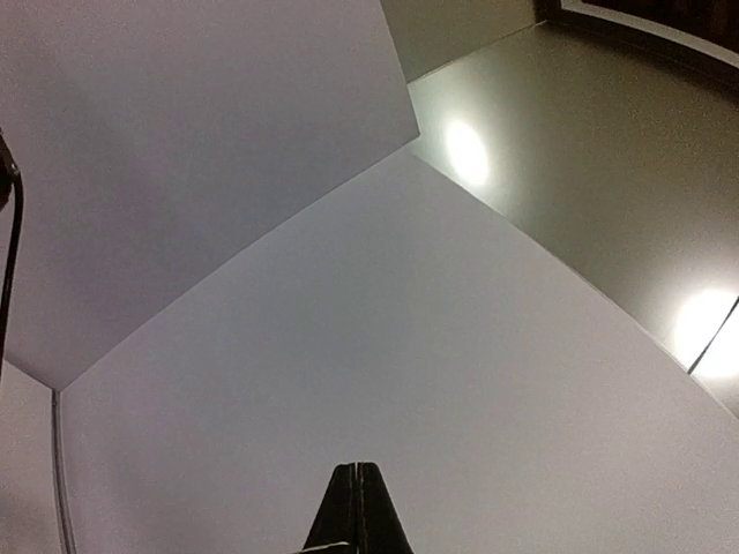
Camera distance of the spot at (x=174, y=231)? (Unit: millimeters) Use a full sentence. Along the camera's viewing axis, the spot at (x=174, y=231) is 658 millimeters out.
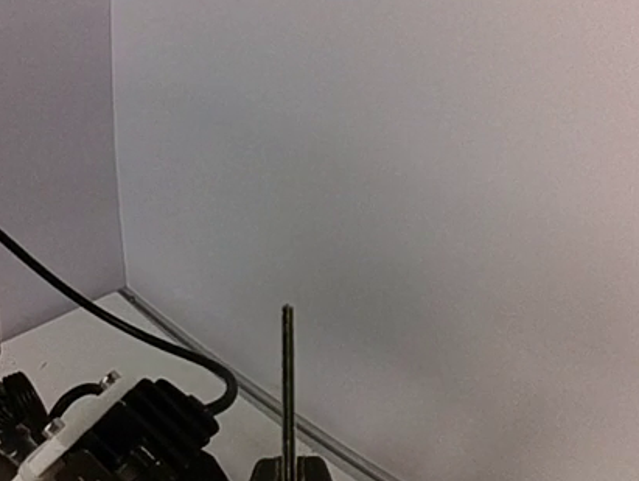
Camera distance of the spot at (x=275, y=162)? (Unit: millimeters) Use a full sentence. Along the camera's viewing axis, the spot at (x=275, y=162) is 609 millimeters out.
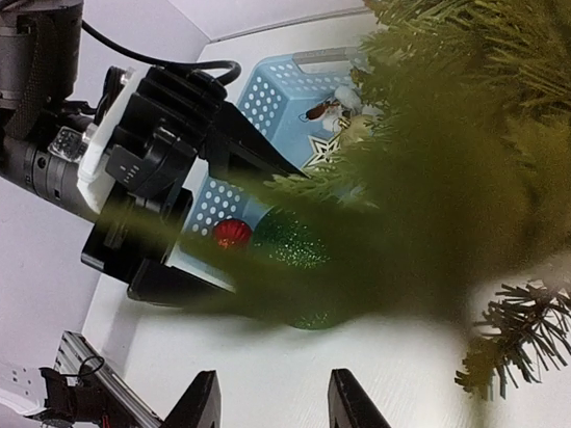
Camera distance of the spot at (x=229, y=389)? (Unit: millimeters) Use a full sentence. Along the camera's viewing axis, the spot at (x=229, y=389) is 409 millimeters out.
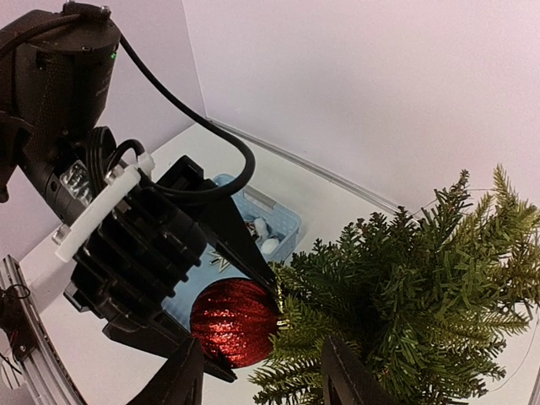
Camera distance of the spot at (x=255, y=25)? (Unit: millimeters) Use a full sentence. Along the camera's viewing axis, the spot at (x=255, y=25) is 567 millimeters out.
